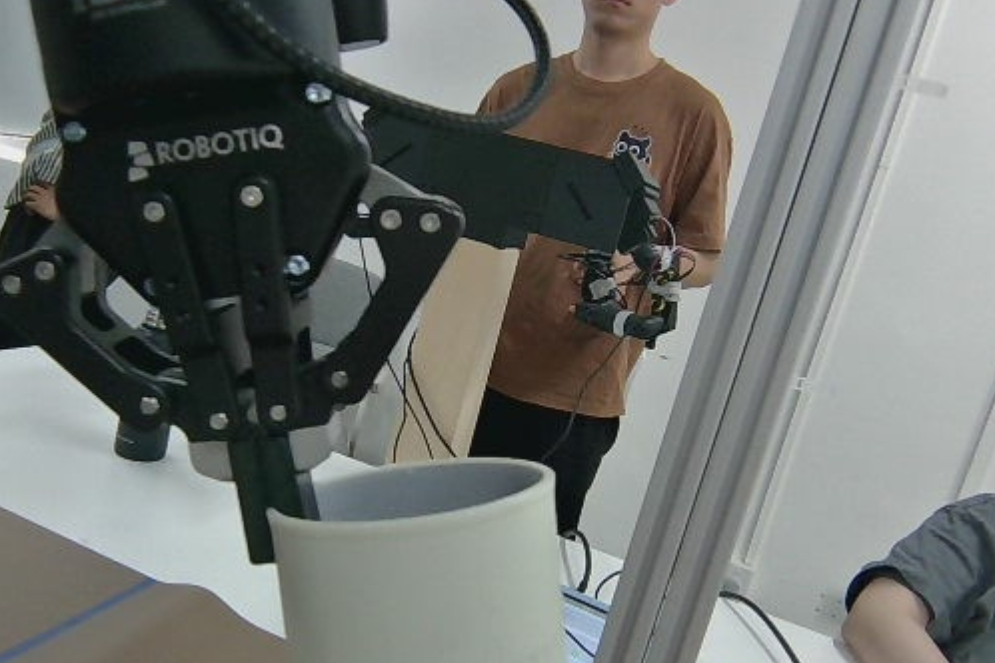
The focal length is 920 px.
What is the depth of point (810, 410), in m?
2.37
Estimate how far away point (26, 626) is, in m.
0.68
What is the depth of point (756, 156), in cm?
54.3
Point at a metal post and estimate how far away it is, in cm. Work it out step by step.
Pixel: (746, 382)
Endpoints: (702, 320), (811, 355)
Apparent size = sqrt((811 - 702)^2 + (355 - 320)^2) = 114 px
Actual size: about 6.7 cm
Depth = focal length * actual size / apparent size = 920 * 6.7 / 114 = 54.1 cm
